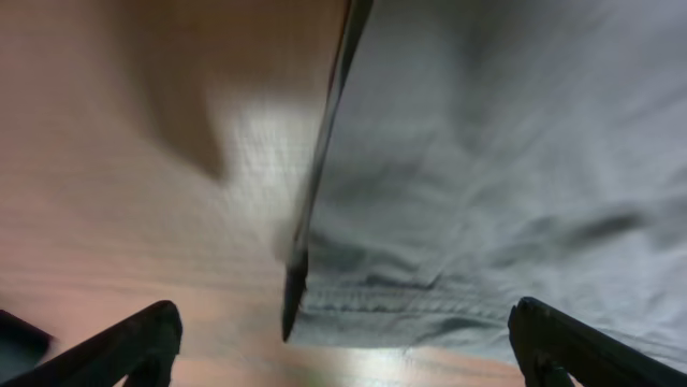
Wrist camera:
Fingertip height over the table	49 millimetres
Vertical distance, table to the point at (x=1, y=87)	0 millimetres
